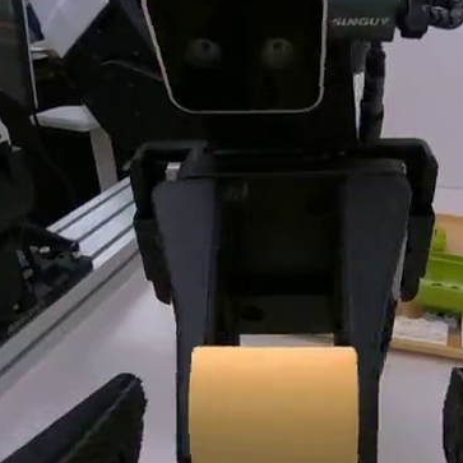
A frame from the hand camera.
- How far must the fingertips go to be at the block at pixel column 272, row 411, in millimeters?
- 7mm
